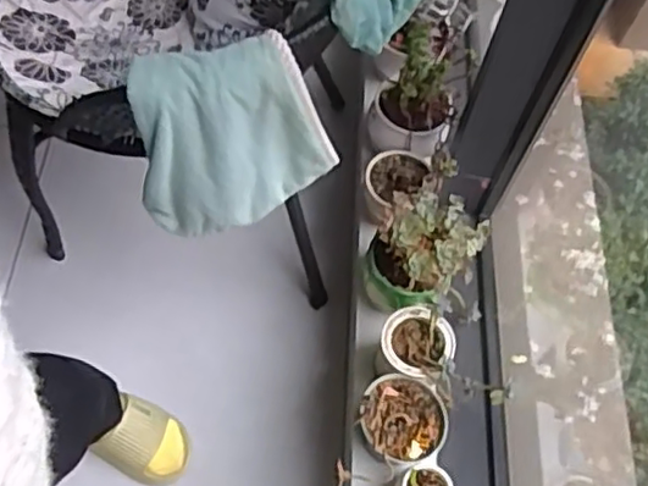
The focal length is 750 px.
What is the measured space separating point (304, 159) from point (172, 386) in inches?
24.06

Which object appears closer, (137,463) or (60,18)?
(60,18)

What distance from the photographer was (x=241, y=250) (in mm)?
1411

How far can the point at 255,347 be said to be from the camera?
1359 mm

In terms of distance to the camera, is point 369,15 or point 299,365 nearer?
point 369,15

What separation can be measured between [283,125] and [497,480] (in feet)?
1.94

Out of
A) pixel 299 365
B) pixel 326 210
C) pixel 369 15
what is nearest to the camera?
pixel 369 15

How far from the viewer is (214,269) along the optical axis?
55.85 inches

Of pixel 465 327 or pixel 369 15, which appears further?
pixel 465 327

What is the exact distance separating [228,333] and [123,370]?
7.77 inches

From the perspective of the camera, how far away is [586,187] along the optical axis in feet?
4.86

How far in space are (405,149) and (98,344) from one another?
652mm

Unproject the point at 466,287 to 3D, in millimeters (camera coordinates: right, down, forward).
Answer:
(222, 69, 1166)

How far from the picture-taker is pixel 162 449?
1.17m

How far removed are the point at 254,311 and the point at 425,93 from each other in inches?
19.67

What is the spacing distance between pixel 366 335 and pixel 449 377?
0.19 meters

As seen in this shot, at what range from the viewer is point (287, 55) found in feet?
2.50

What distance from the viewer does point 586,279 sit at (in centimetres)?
137.6

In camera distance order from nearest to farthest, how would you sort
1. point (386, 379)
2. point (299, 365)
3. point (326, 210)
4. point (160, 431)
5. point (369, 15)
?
point (369, 15), point (386, 379), point (160, 431), point (299, 365), point (326, 210)

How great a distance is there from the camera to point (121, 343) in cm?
136.4

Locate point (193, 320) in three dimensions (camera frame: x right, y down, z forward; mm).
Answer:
(-242, 144, 1385)

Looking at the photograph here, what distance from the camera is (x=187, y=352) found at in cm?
136.3

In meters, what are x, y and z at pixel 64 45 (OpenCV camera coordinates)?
(-0.362, -0.274, 1.039)
